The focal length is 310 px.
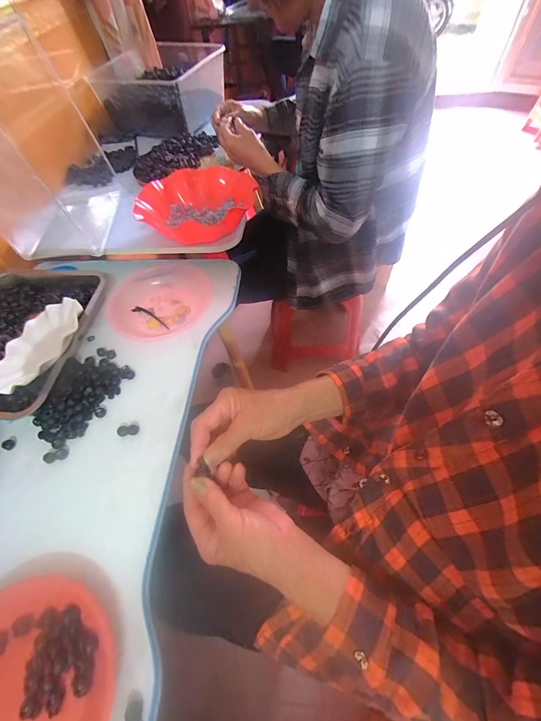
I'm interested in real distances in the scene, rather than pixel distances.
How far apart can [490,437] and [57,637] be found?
467mm

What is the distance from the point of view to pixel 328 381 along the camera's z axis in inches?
15.01

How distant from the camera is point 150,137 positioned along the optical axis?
939mm

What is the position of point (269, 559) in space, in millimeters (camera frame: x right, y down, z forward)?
(-1, 182, 283)

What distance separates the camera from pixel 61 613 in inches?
13.47

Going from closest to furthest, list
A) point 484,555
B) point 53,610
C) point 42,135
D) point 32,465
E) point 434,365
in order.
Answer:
point 484,555
point 434,365
point 53,610
point 32,465
point 42,135

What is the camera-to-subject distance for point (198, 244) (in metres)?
0.578

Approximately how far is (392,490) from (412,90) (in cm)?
60.9

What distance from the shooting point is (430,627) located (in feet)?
0.887

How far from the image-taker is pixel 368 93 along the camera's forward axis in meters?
0.488

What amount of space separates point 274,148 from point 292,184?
0.375m

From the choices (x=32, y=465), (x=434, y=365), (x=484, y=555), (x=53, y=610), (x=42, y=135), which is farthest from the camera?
(x=42, y=135)

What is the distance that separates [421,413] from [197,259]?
0.545 m

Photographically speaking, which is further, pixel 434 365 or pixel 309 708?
pixel 309 708

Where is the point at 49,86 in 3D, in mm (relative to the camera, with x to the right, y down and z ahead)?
(-541, -669, 756)

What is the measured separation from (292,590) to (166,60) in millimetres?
1425

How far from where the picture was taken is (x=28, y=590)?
357 millimetres

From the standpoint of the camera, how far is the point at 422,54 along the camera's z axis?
1.606ft

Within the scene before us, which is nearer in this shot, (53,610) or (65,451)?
(53,610)

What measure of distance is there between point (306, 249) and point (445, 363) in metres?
0.574

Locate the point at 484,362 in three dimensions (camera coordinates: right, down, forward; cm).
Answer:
(17.3, 0.2, 25.1)

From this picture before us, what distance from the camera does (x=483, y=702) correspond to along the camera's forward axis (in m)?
0.237

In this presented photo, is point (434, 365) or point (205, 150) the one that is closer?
point (434, 365)
